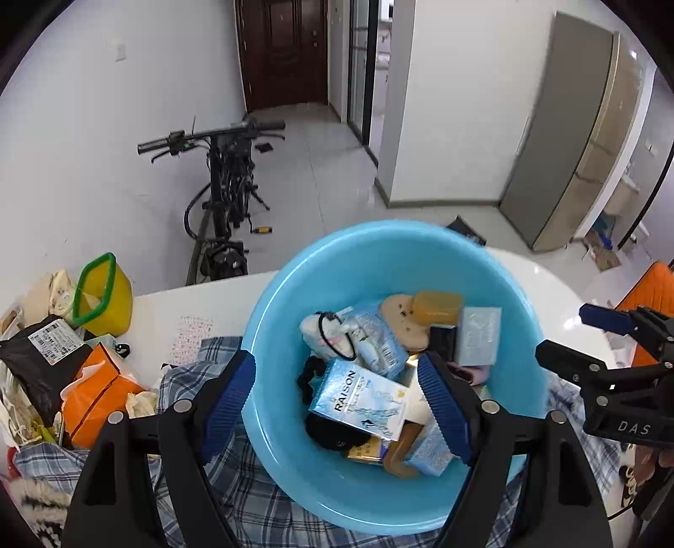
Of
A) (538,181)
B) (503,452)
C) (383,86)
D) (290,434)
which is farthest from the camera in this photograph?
(383,86)

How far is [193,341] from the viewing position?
1.142ft

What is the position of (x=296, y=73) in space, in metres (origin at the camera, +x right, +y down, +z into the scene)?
(-0.572, -2.999, 2.732)

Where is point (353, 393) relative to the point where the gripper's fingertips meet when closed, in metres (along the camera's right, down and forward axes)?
(0.015, 0.062, 0.087)

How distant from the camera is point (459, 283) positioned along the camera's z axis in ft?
0.921

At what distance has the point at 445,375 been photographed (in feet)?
0.299

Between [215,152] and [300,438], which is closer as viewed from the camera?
[300,438]

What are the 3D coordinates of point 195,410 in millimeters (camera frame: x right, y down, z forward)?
(-47, 42, 69)

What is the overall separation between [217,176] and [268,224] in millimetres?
853

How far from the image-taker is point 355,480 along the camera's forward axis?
20.2 centimetres

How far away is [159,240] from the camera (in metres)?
0.988

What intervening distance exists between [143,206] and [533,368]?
1.274 metres

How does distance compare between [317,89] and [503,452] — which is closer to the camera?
[503,452]

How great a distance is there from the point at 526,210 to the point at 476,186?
420mm

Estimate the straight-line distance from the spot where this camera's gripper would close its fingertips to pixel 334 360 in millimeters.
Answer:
101

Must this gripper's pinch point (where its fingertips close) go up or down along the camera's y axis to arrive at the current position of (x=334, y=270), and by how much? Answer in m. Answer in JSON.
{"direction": "up", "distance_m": 0.049}

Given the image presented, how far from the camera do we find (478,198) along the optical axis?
5.573ft

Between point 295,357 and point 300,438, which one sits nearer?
point 300,438

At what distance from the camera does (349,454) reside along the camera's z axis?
0.768 feet

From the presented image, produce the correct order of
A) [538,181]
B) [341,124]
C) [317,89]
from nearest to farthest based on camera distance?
1. [538,181]
2. [341,124]
3. [317,89]

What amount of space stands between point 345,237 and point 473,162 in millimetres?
1670

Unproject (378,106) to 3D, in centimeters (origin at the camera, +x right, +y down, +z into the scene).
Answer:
(42.5, -179.4, 213.5)

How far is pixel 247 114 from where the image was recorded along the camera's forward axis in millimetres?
3048

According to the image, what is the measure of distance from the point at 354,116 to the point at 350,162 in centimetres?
84.2

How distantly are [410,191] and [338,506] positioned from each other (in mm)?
1730

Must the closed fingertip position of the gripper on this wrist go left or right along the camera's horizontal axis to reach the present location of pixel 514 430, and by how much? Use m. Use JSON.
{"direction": "right", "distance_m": 0.056}

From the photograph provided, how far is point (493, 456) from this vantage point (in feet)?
0.164
